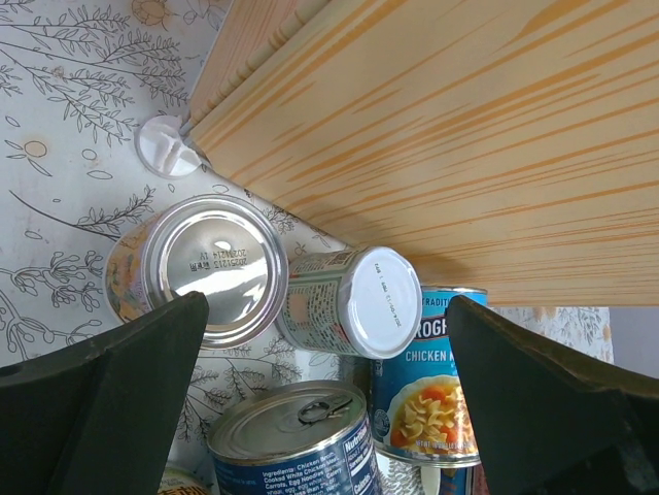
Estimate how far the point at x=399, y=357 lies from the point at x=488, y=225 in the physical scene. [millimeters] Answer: 102 millimeters
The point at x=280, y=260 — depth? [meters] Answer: 0.181 meters
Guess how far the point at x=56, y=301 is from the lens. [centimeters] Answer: 18.8 centimeters
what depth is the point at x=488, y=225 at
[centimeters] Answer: 22.5 centimeters
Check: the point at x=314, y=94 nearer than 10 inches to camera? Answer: yes
